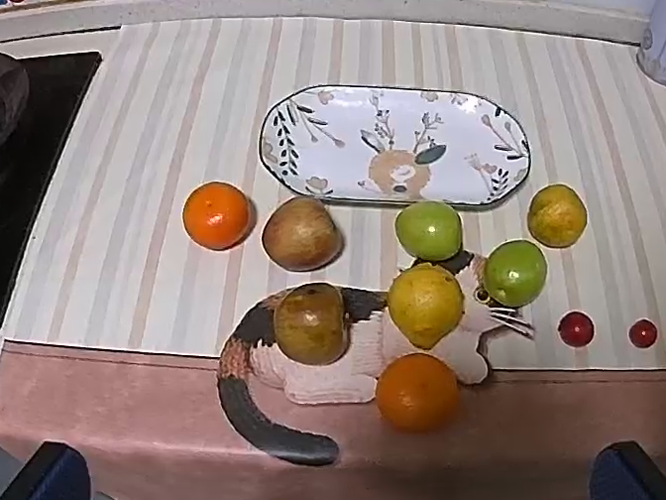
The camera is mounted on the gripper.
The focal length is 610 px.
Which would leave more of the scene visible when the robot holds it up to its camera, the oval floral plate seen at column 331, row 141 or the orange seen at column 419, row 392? the orange
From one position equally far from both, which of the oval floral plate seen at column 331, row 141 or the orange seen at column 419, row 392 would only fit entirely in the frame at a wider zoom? the oval floral plate
